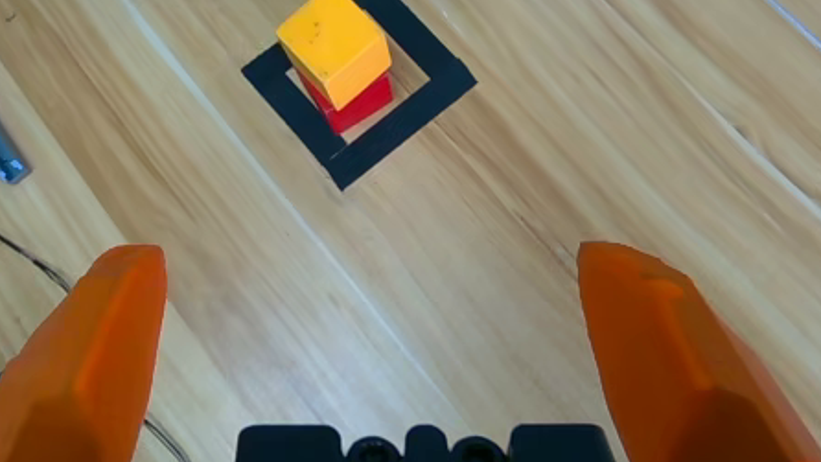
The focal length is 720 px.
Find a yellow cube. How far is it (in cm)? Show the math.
Location: (334, 43)
Opposite edges: (303, 8), (370, 84)
Span in pixels = sqrt((370 - 303)^2 + (84 - 8)^2) = 101 px
Real span: about 5.1 cm
Distance = focal length * real span / span in pixels = 720 * 5.1 / 101 = 36.4 cm
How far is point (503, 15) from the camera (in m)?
0.43
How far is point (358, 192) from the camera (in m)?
0.42
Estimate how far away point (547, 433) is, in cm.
8.3
